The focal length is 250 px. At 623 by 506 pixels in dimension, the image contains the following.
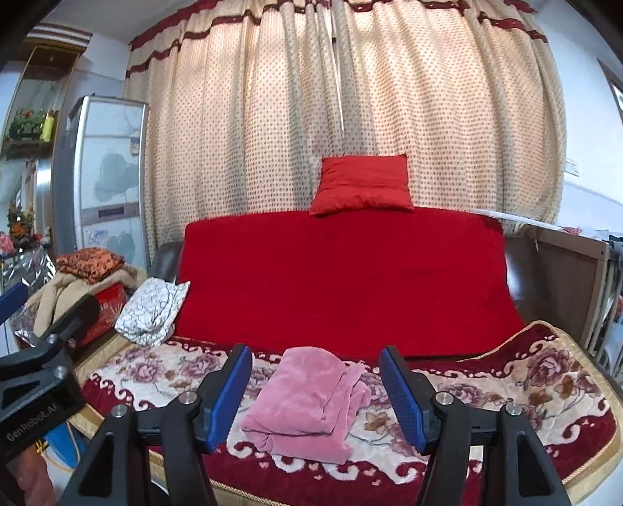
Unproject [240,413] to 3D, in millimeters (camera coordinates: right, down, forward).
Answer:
(-163, 360, 469)

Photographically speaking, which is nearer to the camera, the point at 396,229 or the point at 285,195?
the point at 396,229

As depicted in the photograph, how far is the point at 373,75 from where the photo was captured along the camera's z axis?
1053 mm

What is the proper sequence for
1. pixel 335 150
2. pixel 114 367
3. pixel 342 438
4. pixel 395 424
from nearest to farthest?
pixel 342 438, pixel 395 424, pixel 114 367, pixel 335 150

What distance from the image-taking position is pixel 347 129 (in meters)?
1.128

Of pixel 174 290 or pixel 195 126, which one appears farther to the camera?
pixel 195 126

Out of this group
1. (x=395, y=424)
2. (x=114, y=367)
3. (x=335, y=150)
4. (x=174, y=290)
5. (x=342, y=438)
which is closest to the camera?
(x=342, y=438)

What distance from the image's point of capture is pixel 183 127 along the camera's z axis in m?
1.191

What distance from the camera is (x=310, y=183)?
3.852 feet

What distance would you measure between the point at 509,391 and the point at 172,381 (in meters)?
0.934

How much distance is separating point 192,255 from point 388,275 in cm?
83.7

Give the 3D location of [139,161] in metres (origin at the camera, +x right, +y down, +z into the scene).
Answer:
(-1.046, -0.594, 1.205)

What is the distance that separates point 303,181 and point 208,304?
70.6 centimetres

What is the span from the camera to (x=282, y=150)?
1.157m

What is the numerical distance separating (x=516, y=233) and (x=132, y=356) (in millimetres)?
1725

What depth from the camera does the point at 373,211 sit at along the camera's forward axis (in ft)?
3.000

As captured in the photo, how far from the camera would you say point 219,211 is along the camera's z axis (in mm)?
1265

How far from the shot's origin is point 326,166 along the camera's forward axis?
114.8 centimetres

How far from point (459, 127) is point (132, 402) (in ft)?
5.314

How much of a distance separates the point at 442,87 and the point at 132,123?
1713 millimetres

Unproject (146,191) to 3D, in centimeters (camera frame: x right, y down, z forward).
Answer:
(-101.4, -41.0, 128.1)

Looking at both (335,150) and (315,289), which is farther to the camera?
(335,150)

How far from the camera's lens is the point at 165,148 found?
1230 millimetres
